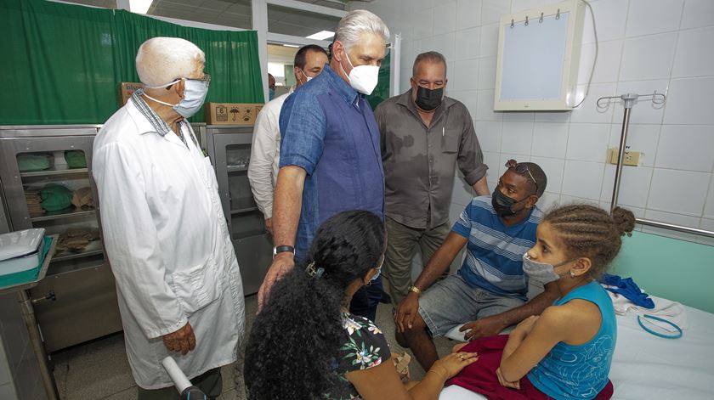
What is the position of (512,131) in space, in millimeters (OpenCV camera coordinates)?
(1075, -475, 2486)

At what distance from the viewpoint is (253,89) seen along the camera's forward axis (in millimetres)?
3117

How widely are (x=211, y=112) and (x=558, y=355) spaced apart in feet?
8.31

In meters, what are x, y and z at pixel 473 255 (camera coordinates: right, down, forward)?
(0.64, 0.30, 1.96)

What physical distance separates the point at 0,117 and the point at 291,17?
325 centimetres

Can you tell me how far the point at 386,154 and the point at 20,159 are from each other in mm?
2211

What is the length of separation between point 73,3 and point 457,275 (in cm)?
300

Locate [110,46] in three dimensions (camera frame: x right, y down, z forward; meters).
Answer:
(-1.70, -1.06, 2.49)

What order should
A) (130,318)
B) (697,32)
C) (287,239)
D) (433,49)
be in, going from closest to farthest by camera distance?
(287,239) → (130,318) → (697,32) → (433,49)

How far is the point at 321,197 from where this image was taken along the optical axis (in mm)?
1370

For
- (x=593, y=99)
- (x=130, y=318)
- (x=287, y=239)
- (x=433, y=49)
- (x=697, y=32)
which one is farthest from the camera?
(x=433, y=49)

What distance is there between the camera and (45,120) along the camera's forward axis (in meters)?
2.33

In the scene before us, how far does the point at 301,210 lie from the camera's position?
1361 mm

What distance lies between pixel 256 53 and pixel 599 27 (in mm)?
2483

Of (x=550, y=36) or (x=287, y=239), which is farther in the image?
(x=550, y=36)

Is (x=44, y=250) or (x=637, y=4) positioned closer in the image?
(x=44, y=250)

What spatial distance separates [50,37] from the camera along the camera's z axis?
229cm

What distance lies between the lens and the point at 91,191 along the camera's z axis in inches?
94.6

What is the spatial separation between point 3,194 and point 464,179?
2.89m

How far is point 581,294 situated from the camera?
1.14 meters

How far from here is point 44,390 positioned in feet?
5.48

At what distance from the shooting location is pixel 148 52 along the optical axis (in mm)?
1313
